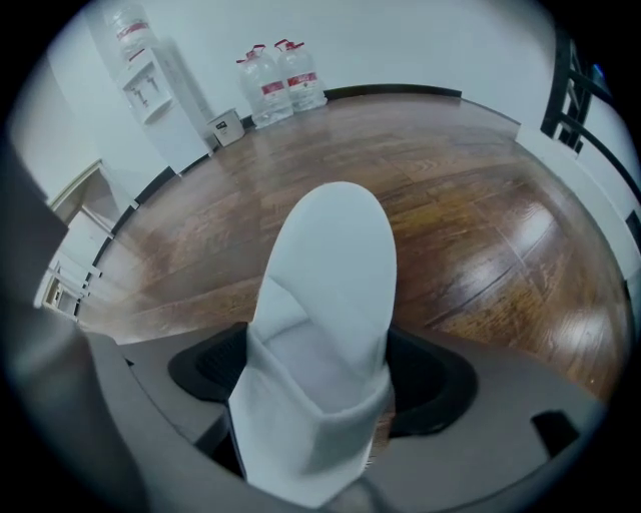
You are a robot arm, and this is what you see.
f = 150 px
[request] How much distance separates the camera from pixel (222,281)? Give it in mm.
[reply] I'd estimate 186 mm.
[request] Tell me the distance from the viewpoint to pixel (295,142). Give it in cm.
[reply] Its depth is about 41.3 cm.
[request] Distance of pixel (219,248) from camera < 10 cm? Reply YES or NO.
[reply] NO
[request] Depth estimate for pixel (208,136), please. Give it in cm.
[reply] That's 76.7 cm.
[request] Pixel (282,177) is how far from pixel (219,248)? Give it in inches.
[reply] roughly 7.5 in
